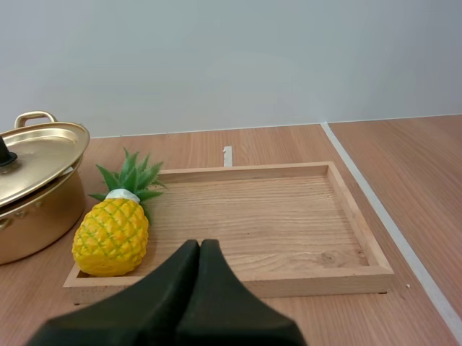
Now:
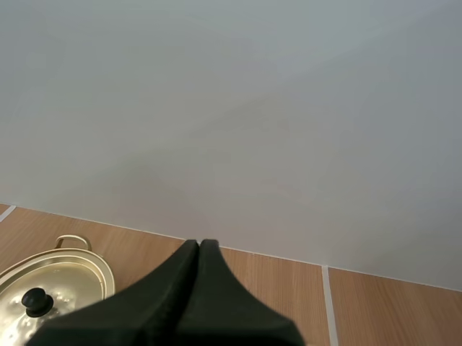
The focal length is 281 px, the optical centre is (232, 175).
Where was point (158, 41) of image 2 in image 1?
out of view
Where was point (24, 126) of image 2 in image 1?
out of view
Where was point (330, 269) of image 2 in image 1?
[330, 124]
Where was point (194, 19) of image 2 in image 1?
out of view
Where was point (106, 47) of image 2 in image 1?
out of view
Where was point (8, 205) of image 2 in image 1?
out of view
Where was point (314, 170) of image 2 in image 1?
out of view
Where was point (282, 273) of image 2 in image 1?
[280, 135]
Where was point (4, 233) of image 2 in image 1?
out of view
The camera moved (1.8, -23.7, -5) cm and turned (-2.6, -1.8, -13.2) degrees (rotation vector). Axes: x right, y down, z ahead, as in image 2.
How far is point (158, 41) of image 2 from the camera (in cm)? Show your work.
Same point in image 1: out of view, so can't triangulate
Depth ~ 29.9 cm
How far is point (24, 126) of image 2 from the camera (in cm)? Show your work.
Same point in image 1: out of view, so can't triangulate
Depth ~ 41.0 cm
